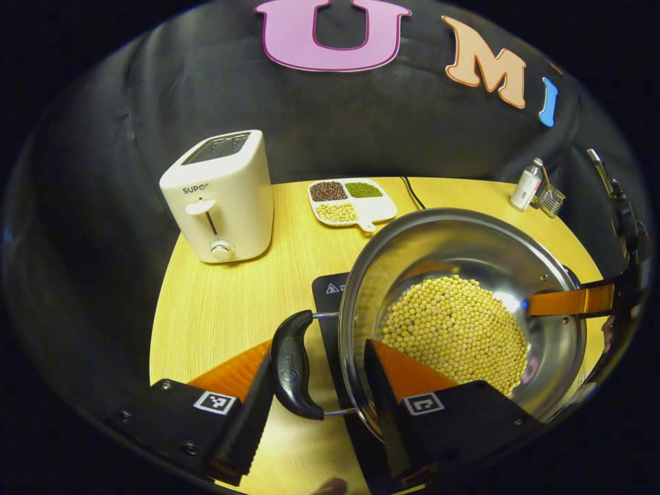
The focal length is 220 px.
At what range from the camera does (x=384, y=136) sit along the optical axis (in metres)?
0.422

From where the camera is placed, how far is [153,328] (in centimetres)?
20.1

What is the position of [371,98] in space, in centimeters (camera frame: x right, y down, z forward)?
(8.5, -33.8, 33.8)

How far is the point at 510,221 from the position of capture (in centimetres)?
40.2

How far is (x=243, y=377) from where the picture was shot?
0.087 metres

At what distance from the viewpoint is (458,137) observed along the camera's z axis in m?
0.423

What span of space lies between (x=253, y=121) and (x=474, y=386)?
0.508m

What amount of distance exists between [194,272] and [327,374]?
23.9 centimetres

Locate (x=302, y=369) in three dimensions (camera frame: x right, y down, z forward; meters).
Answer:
(-0.015, 0.077, 0.105)

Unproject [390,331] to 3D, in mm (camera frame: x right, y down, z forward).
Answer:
(55, 84, 178)

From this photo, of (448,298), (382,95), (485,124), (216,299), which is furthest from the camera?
(485,124)

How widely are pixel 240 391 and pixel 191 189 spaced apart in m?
0.217

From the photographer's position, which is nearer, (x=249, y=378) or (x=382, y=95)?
(x=249, y=378)

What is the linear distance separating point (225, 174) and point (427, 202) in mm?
389

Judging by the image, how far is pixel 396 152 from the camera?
0.462 metres

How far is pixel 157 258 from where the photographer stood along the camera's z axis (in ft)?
1.350

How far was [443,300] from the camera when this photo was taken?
195mm

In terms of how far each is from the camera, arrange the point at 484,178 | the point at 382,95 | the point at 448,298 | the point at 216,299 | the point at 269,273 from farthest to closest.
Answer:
the point at 484,178 > the point at 382,95 > the point at 269,273 > the point at 216,299 > the point at 448,298

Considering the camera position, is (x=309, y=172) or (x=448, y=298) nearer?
(x=448, y=298)

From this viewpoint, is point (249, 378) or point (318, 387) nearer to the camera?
point (249, 378)

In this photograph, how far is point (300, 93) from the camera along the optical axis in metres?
0.317

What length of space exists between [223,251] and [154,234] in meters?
0.316

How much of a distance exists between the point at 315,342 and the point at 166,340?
7.54 inches
